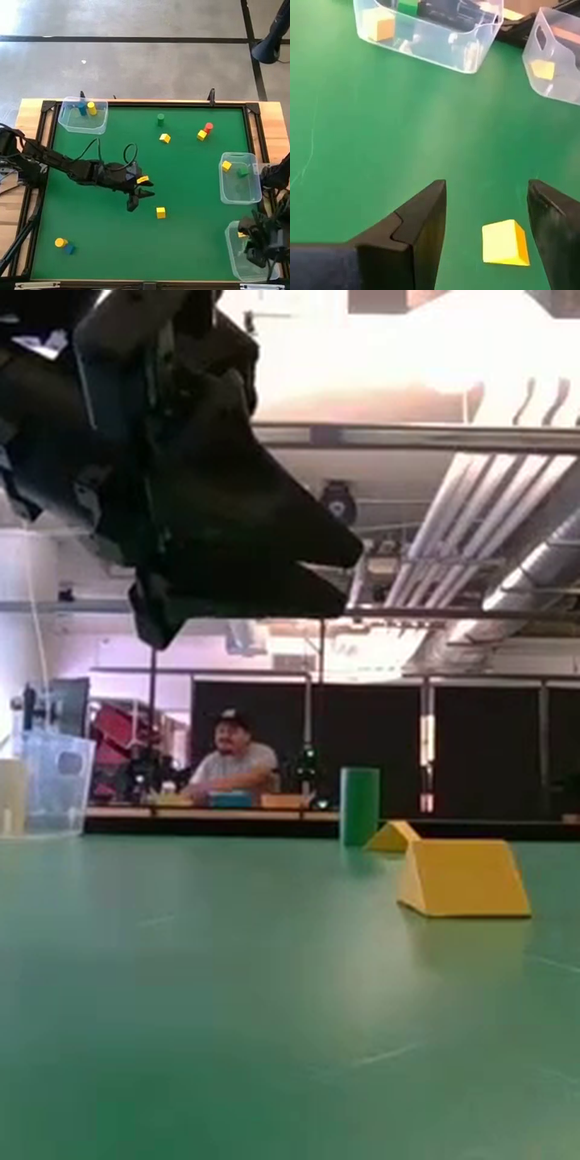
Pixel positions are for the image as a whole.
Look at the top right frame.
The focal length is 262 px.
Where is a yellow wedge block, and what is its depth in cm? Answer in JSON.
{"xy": [504, 241], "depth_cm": 20.9}
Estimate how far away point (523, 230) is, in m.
0.239
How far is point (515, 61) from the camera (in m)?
0.443
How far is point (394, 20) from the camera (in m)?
0.325
